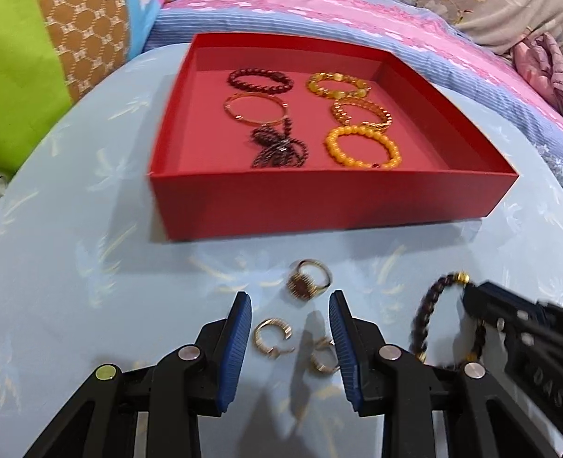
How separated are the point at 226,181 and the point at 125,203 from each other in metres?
0.087

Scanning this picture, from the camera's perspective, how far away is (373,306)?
0.145m

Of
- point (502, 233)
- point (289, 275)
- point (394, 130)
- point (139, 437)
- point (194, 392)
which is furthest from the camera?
point (394, 130)

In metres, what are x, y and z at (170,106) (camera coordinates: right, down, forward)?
(-0.067, -0.073, 0.152)

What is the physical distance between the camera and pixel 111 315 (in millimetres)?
122

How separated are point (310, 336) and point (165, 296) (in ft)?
0.245

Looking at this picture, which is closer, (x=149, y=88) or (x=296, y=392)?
(x=296, y=392)

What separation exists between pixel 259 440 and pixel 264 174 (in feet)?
0.384

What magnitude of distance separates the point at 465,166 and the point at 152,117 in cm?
27.9

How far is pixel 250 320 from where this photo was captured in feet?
0.383

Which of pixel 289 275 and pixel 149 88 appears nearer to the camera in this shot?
pixel 289 275

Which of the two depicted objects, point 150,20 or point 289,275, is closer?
point 289,275

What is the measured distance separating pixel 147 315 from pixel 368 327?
4.02 inches

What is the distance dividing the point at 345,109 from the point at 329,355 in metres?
0.230

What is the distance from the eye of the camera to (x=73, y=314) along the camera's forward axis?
11.7cm

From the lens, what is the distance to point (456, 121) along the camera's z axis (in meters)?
0.212

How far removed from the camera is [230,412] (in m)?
0.106

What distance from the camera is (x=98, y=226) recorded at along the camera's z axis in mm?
150

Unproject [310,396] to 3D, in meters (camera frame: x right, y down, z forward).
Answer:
(0.013, 0.076, 0.114)

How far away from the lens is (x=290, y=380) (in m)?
0.118

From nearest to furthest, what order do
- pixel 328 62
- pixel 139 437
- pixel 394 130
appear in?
pixel 139 437 < pixel 394 130 < pixel 328 62

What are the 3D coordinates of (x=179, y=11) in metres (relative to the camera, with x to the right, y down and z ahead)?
(-0.177, -0.368, 0.363)

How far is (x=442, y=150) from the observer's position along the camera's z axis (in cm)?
23.5
